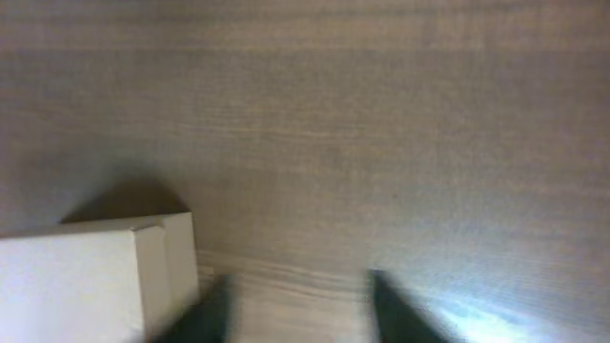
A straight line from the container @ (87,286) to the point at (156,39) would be 28 centimeters long.
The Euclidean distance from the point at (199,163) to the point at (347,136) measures 17 centimeters.
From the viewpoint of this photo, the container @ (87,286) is 27 centimeters away.
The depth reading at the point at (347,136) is 34 centimeters.
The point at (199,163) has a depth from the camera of 36 centimeters.
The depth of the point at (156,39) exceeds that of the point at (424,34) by 5 centimeters.
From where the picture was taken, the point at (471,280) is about 31 centimeters away.
